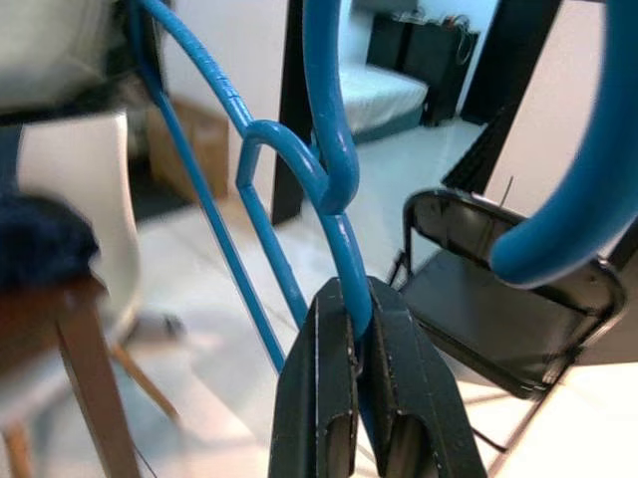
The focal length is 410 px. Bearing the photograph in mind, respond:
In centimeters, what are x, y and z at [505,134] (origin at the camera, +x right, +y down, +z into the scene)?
(48.4, -24.9, 100.2)

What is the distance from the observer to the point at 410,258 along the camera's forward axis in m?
0.961

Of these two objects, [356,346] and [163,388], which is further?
[163,388]

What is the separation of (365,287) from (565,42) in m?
1.045

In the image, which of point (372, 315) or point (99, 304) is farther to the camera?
point (99, 304)

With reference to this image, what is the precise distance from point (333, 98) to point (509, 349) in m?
0.919

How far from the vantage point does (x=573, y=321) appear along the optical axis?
782mm

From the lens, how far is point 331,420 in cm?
6.4

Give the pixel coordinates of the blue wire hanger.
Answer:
(334, 169)

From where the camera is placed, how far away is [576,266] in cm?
6.5

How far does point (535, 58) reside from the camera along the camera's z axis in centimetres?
91.5

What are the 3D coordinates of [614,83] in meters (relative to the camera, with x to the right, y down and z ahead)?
(0.041, -0.020, 0.054)

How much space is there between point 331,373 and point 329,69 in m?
0.053

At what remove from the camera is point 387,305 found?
0.280 ft

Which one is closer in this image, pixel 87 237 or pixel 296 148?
pixel 296 148

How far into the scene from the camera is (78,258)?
471 mm

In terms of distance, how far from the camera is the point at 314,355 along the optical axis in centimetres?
7.4

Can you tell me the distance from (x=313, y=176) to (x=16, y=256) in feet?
1.490
